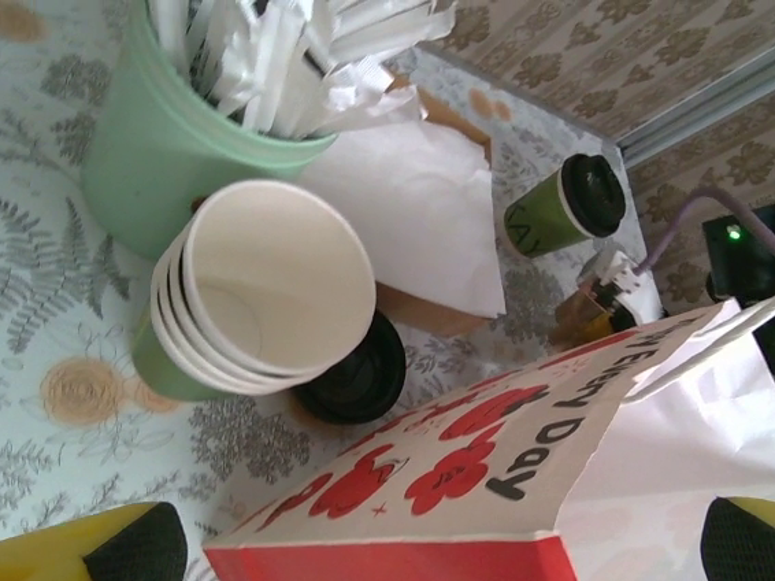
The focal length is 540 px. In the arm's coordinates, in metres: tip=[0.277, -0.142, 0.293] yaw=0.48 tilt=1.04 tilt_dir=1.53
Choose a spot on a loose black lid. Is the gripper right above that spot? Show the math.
Loose black lid: pixel (352, 373)
Going straight down, the gripper lands at: (112, 545)
Offset right in the image: about 0.133 m
Offset up in the image: about 0.122 m
Image right, in the arm's axes = (cos(yaw), sin(yaw)) = (cos(0.48), sin(0.48)) = (0.887, 0.462)
Image up, in the arm's axes = (-sin(yaw), cos(yaw)) = (-0.462, 0.887)
Move = offset right * image right + offset up * image up = 0.133 * (0.887, 0.462) + 0.122 * (-0.462, 0.887) = (0.062, 0.170) m
New position = tip + move = (0.277, -0.142) + (0.062, 0.170) = (0.339, 0.028) m
Length of the move = sqrt(0.062^2 + 0.170^2) = 0.181 m
Lined up (within 0.02 m)? 0.181 >= 0.02, so no
